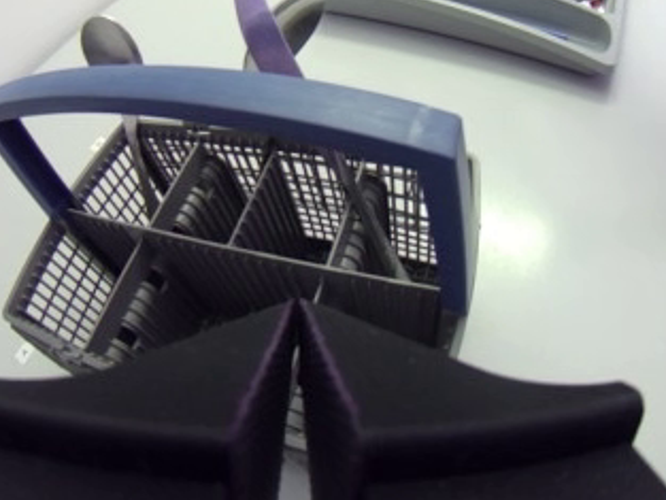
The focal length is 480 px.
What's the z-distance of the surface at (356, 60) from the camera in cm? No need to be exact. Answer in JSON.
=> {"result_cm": 46}
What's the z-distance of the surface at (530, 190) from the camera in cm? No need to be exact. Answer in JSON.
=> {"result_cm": 35}
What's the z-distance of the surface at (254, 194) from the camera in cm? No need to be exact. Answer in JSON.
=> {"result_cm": 25}
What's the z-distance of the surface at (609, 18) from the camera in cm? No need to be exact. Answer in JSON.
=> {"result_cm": 40}
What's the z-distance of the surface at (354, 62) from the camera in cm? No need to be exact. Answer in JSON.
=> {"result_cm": 46}
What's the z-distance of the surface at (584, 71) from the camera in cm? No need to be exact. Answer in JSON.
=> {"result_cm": 39}
